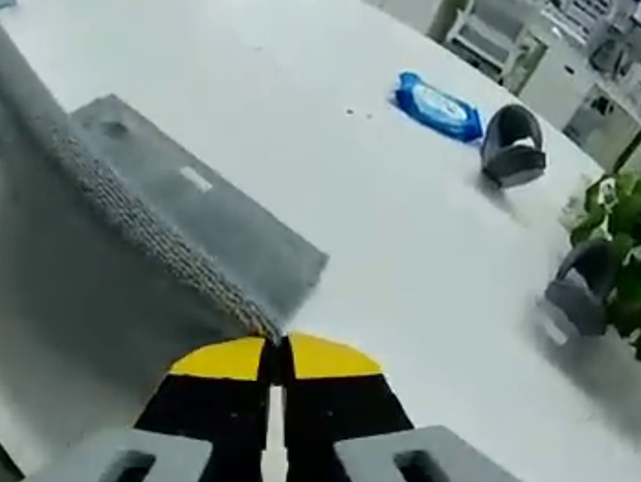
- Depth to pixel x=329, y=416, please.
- about 0.076 meters
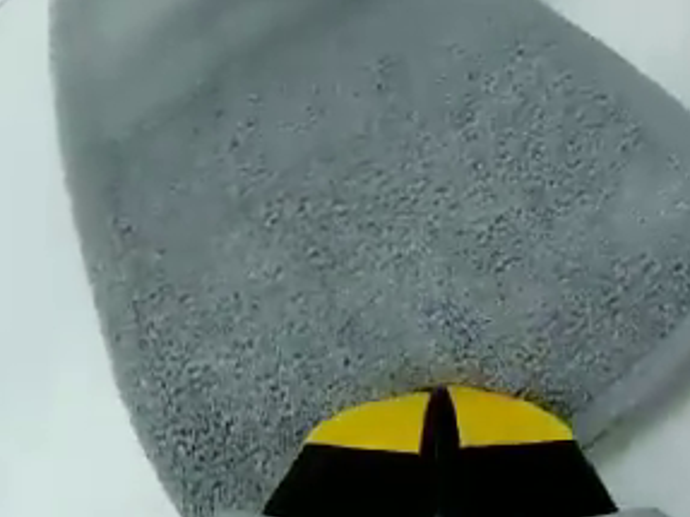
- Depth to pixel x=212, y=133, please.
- about 0.172 meters
